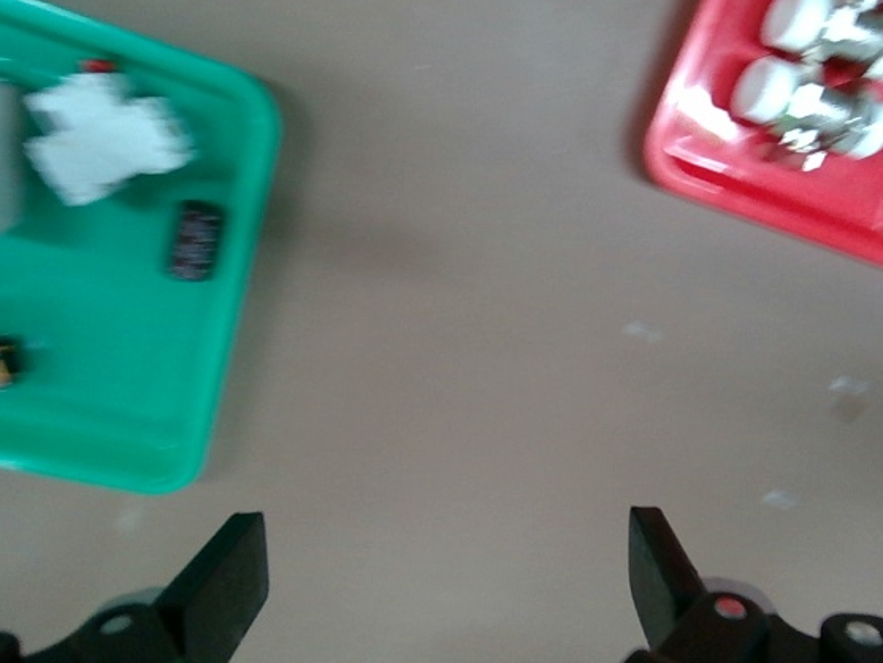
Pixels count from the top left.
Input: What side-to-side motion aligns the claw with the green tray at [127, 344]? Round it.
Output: I'd say 26 centimeters left.
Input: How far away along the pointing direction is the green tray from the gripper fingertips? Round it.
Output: That'd be 30 centimeters.
